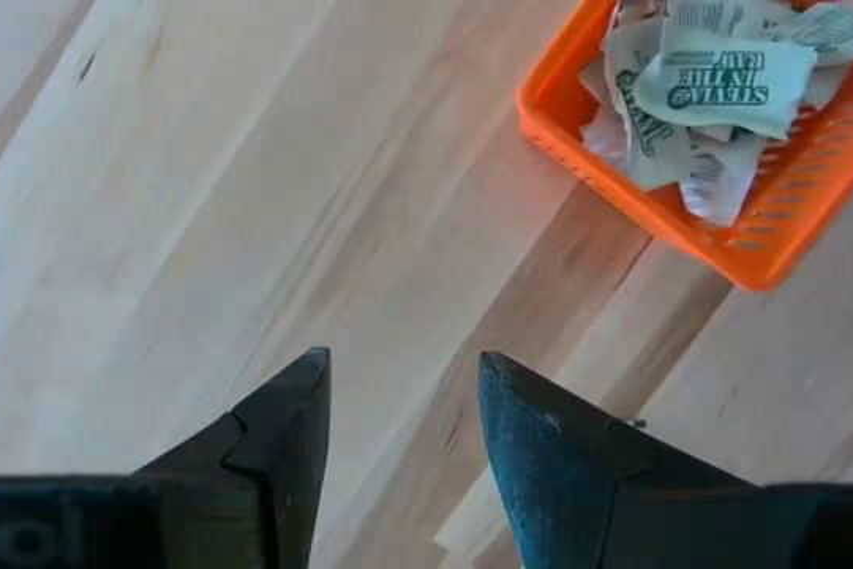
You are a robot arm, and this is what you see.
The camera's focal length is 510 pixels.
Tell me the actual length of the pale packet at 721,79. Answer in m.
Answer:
around 0.056 m
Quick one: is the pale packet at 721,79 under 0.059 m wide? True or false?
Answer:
True
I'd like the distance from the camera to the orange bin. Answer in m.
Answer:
Close to 0.188 m.
